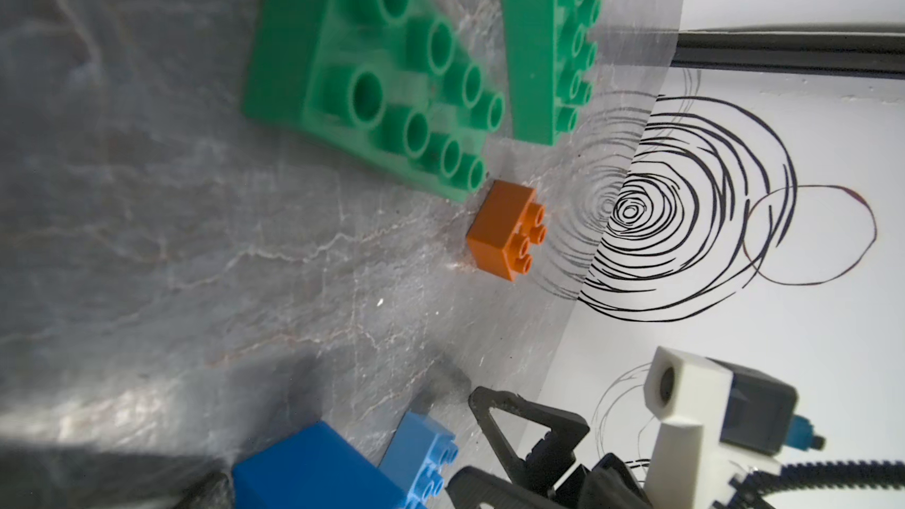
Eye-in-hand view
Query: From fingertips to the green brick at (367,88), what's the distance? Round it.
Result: Roughly 9 centimeters.
